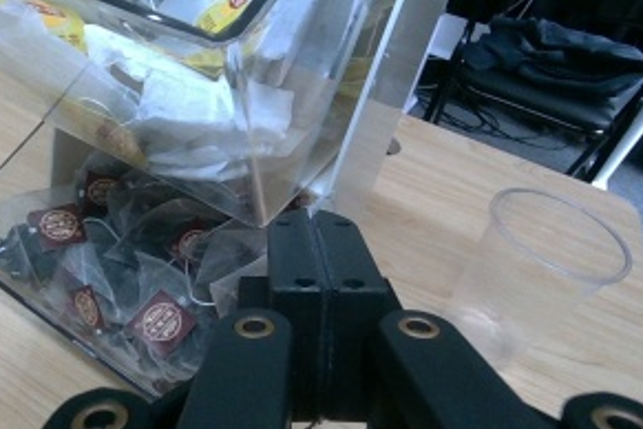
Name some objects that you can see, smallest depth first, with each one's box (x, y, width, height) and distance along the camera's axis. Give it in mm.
1. tea bag: [137, 69, 97, 88], 130 mm
2. tea bag: [245, 80, 51, 77], 131 mm
3. tea bag: [194, 221, 73, 95], 186 mm
4. tea bag: [117, 252, 100, 133], 187 mm
5. tea bag: [124, 199, 101, 77], 211 mm
6. tea bag: [108, 170, 73, 69], 221 mm
7. tea bag: [60, 219, 79, 106], 221 mm
8. clear plastic cup: [444, 188, 188, 179], 280 mm

